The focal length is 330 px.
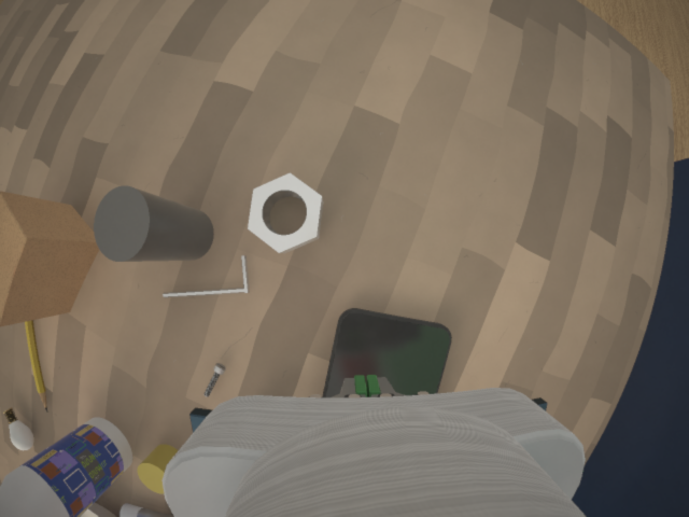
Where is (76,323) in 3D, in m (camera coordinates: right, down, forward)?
(-0.209, 0.051, 0.190)

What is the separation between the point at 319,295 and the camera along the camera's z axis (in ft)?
0.636

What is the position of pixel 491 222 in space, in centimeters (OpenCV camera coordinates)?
(9.6, -2.3, 19.6)

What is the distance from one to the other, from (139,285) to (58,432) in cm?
19.3

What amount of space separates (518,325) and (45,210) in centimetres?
33.1

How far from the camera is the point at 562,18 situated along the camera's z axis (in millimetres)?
198

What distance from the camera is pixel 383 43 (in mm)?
194

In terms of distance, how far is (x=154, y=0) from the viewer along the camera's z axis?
0.623 feet

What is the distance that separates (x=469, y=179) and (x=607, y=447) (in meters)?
0.439

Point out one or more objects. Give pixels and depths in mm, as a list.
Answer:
- hex key (216, 291): 190 mm
- bottle (69, 473): 122 mm
- bolt (215, 376): 187 mm
- box (41, 257): 135 mm
- nut (267, 203): 178 mm
- cylinder (150, 227): 118 mm

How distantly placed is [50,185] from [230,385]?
0.225 m

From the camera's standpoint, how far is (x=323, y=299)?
7.63 inches

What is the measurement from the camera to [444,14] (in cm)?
19.5

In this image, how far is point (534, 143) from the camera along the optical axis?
0.197m

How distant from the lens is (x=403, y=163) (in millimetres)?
195
